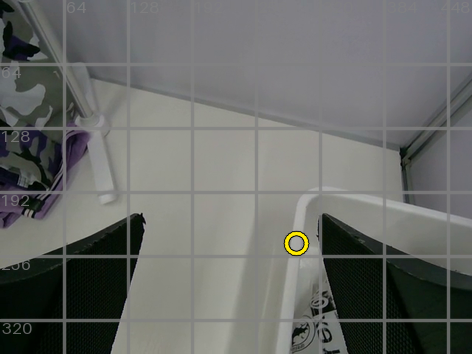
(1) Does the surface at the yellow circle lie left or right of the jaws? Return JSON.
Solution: {"estimate": "right"}
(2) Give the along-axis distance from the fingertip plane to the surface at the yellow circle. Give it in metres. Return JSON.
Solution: {"estimate_m": 0.067}
